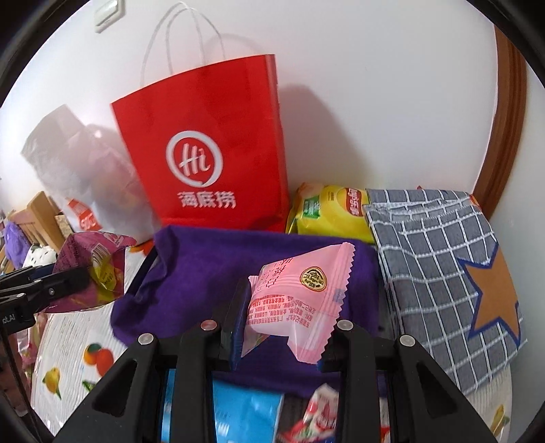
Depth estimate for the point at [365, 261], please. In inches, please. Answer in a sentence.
The estimated depth of the point at [365, 261] from the camera is 10.2 inches.
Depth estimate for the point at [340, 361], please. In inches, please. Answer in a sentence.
The estimated depth of the point at [340, 361] from the camera is 2.6 inches.
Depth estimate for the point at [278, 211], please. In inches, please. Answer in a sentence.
The estimated depth of the point at [278, 211] from the camera is 11.6 inches.
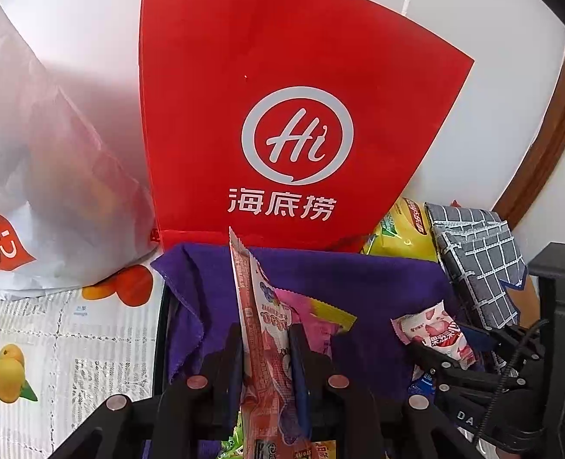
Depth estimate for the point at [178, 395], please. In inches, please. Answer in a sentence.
The estimated depth of the point at [178, 395] from the camera is 2.4 inches.
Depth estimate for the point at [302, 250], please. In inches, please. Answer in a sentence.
The estimated depth of the point at [302, 250] from the camera is 10.8 inches.
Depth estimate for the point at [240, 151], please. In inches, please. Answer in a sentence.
The estimated depth of the point at [240, 151] from the camera is 7.5 inches.
